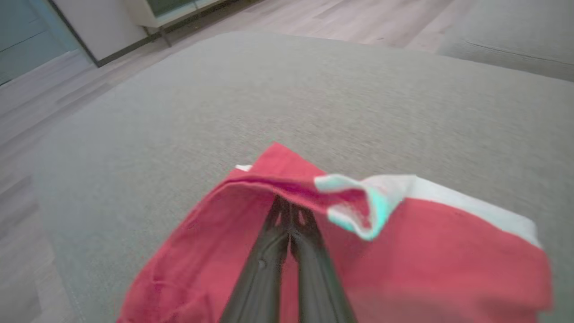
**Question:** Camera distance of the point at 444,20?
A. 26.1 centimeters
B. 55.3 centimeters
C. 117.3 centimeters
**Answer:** C.

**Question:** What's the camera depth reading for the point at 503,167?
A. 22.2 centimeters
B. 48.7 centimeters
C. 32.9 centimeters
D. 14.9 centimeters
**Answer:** D.

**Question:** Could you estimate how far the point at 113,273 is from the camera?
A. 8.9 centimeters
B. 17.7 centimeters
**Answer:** B.

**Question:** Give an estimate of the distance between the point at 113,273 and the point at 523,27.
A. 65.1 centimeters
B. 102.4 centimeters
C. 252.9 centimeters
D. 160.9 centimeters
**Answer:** A.

